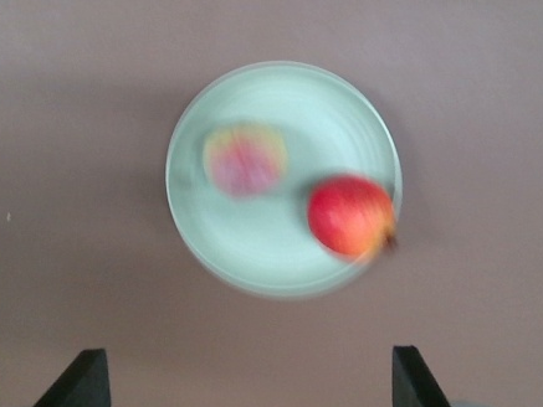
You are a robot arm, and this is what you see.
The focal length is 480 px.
**Question:** Does the pomegranate at x=349, y=209 measure wider than 48 millimeters across?
**Answer:** yep

**Question:** Which is nearer in depth, the pomegranate at x=349, y=209 or the green plate at x=256, y=241? Tell me briefly.
**Answer:** Looks like the pomegranate.

